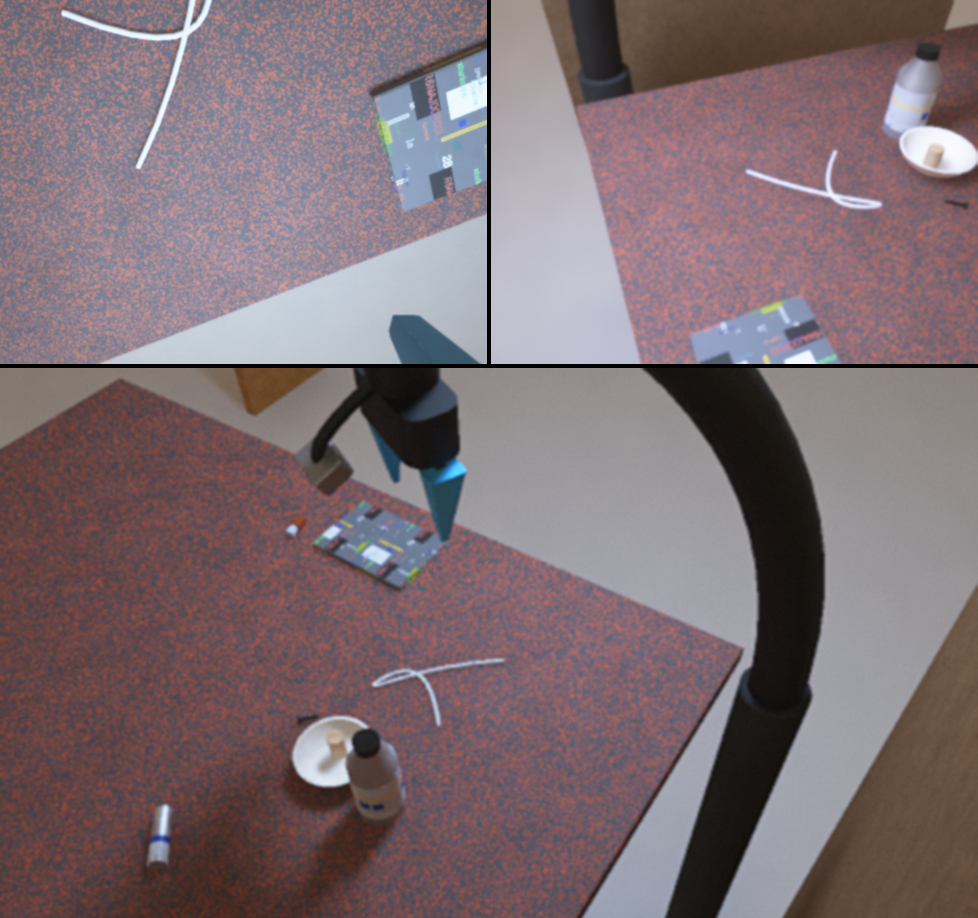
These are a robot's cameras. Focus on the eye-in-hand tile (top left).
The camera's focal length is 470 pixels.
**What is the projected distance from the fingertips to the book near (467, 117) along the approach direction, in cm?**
28.2 cm

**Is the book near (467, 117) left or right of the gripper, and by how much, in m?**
0.235 m right

